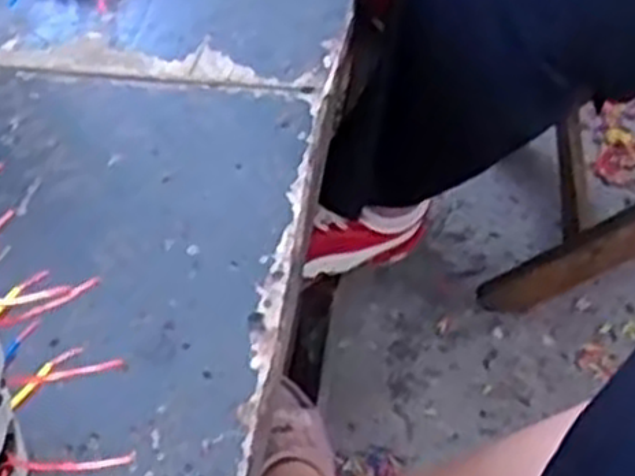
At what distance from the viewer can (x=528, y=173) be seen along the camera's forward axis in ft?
4.292

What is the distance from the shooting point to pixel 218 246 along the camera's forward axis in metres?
0.527

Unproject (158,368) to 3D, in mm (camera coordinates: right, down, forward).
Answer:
(-76, 62, 475)

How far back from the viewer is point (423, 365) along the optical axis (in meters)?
1.142

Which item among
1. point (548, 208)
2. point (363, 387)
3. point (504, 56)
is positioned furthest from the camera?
point (548, 208)

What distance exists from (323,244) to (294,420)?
219mm

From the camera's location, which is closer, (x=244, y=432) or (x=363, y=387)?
(x=244, y=432)

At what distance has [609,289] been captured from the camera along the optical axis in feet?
3.935

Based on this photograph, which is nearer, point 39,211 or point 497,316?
point 39,211

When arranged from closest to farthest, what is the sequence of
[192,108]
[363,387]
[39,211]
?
[39,211] → [192,108] → [363,387]

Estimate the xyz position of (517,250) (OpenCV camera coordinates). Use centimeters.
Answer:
(24.3, 1.6, 125.6)

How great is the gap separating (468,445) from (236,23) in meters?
0.580

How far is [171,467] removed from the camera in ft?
1.436

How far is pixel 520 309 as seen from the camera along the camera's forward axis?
46.77 inches

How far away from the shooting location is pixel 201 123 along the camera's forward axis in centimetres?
60.4

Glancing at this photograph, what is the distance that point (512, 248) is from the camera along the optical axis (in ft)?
4.131

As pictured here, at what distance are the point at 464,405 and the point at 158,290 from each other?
662 mm

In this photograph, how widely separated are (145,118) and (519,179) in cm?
79.0

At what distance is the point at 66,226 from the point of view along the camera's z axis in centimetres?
54.8

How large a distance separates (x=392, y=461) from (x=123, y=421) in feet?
2.114

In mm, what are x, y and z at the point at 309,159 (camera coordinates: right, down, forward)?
(-5, -45, 580)

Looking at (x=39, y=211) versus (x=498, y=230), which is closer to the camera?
(x=39, y=211)

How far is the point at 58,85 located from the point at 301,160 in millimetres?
173
